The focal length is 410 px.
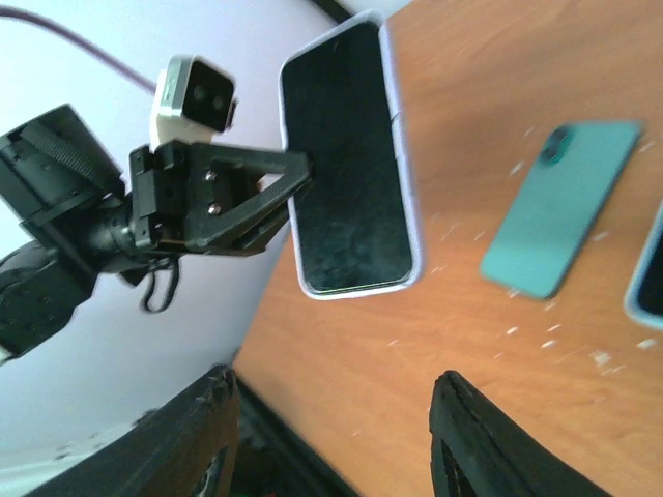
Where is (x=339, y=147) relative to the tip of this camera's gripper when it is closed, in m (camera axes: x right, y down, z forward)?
(0.003, -0.089, 0.136)

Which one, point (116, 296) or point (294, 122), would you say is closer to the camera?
point (294, 122)

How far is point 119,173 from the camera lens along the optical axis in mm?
297

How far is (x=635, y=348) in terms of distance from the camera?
0.238 metres

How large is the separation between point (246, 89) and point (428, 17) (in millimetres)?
338

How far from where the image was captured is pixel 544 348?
282mm

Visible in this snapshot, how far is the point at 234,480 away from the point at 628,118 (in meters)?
0.488

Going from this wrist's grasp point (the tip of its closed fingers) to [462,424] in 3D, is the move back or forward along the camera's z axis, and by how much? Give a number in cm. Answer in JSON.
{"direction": "back", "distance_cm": 2.4}

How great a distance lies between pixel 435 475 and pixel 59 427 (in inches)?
28.94

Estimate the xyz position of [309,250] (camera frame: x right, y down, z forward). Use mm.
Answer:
(-13, 2, 239)

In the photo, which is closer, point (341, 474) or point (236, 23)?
point (341, 474)

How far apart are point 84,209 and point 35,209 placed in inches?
1.12

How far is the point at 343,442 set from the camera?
1.307 feet

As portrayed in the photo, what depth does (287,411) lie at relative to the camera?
1.628 feet

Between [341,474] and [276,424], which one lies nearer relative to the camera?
[341,474]

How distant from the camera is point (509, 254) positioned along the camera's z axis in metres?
0.328

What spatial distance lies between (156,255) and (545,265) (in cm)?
28.7

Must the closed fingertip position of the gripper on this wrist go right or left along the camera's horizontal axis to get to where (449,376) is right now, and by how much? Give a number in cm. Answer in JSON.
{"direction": "right", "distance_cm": 2.4}

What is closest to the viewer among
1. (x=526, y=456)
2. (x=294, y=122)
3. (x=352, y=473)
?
(x=526, y=456)

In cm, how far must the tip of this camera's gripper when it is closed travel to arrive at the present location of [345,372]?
36.0

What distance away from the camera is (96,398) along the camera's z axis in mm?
649

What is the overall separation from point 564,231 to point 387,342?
0.192 meters

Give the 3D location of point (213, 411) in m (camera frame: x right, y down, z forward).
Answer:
(-0.022, 0.031, 0.076)

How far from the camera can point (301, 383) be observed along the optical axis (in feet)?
1.632

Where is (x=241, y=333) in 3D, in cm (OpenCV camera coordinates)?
(-16.8, 16.5, 76.5)

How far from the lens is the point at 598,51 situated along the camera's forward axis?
0.350 meters

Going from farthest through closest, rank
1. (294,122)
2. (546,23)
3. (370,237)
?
(546,23)
(294,122)
(370,237)
